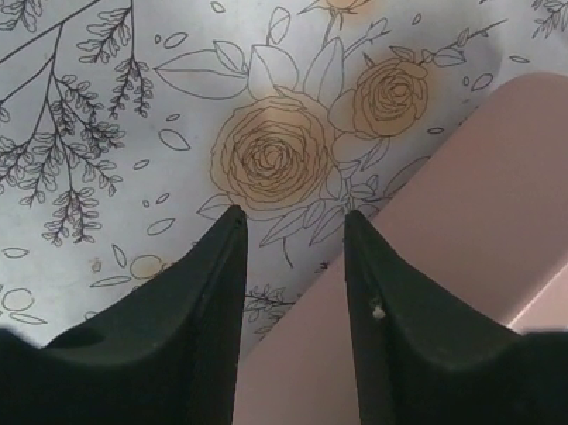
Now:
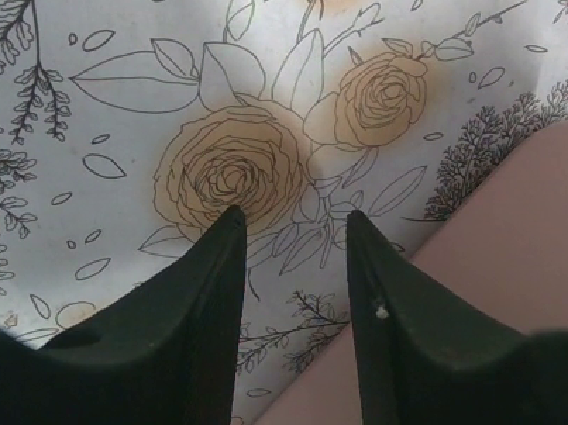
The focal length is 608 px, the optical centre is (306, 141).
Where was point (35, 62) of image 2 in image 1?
[130, 55]
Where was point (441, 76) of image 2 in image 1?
[440, 79]
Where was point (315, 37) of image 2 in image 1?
[336, 43]
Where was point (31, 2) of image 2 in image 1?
[131, 10]
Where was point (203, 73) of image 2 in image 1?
[251, 69]
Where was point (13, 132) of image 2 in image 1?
[110, 109]
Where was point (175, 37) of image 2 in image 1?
[231, 40]
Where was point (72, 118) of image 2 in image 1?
[153, 100]
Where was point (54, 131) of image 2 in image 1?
[140, 109]
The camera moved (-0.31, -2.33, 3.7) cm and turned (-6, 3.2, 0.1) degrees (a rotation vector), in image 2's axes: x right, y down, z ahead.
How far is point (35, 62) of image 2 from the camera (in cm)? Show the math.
In image 1: (130, 55)
Lens distortion: small
With the camera's turn undone = (130, 55) rotated by (6, -3.2, -0.1) degrees = (88, -13)
Shift in y = -13 - 62 = -75 px
Pixels from centre = -13 - 141 = -154 px
Depth = (focal length · move down - pixels from centre · move ahead) / shift = (608 · (-2.33) - (-154) · 3.7) / (-75) = (-1416.64 - (-569.8)) / (-75) = -846.84 / (-75) = 11.3 cm
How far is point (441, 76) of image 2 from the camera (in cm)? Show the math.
In image 1: (440, 79)
Lens distortion: small
With the camera's turn undone = (440, 79) rotated by (6, -3.2, -0.1) degrees = (406, 15)
Shift in y = 15 - 76 = -61 px
Pixels from centre = 15 - 141 = -126 px
Depth = (focal length · move down - pixels from centre · move ahead) / shift = (608 · (-2.33) - (-126) · 3.7) / (-61) = (-1416.64 - (-466.2)) / (-61) = -950.44 / (-61) = 15.6 cm
